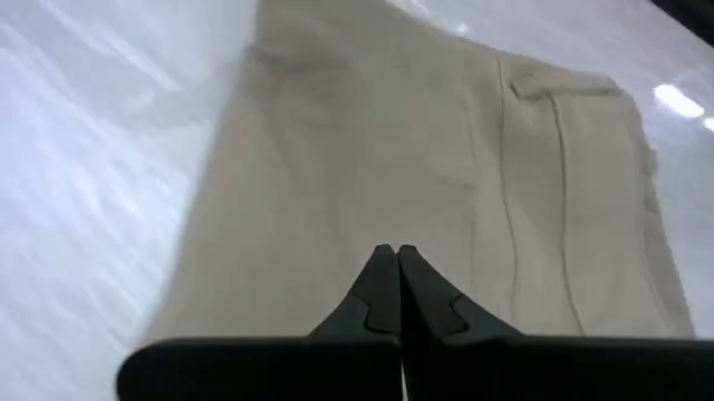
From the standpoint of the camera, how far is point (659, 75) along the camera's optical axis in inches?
11.92

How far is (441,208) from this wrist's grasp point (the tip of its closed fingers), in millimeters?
108

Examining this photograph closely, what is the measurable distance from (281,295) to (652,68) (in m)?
0.350

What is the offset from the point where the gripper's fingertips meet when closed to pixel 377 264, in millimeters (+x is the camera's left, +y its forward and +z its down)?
(7, -20, -3)

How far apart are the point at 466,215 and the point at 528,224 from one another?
0.141 ft

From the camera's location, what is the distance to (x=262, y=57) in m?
0.214

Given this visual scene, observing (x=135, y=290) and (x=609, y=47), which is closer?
(x=135, y=290)

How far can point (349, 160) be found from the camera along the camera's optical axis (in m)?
0.207

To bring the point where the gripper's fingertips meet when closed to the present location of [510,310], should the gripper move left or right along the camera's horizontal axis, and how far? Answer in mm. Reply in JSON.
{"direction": "right", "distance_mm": 73}

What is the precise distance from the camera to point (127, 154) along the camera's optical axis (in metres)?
0.178

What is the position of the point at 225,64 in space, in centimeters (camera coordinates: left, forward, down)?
(7.8, 20.7, -8.0)

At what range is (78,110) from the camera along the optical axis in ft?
0.585

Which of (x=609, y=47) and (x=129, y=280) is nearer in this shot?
(x=129, y=280)

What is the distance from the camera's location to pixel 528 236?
0.220m

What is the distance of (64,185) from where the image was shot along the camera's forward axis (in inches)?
6.54

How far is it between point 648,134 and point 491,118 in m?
0.138

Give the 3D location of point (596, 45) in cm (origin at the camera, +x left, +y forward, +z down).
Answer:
(-19.4, 29.5, -13.0)

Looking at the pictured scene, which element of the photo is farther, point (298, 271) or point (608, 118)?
point (608, 118)

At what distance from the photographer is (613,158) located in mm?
257

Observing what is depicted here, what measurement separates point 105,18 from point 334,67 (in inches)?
5.07

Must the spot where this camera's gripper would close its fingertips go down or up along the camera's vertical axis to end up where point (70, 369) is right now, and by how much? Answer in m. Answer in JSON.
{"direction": "down", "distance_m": 0.049}

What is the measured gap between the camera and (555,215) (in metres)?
0.230

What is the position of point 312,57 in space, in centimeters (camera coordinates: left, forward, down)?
(3.0, 22.2, -8.9)

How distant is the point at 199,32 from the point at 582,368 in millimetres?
239

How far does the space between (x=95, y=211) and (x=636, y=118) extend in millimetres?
360
